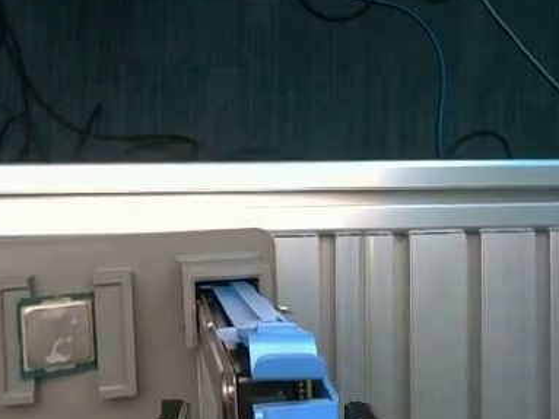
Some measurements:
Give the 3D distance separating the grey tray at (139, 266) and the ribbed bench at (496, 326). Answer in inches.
8 inches

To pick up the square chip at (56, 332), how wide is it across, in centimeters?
3 centimeters

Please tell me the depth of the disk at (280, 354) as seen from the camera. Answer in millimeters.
132 millimeters

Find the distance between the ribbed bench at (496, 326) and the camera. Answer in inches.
12 inches

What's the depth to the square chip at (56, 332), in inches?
11 inches

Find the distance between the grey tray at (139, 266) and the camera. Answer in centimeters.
28 centimeters

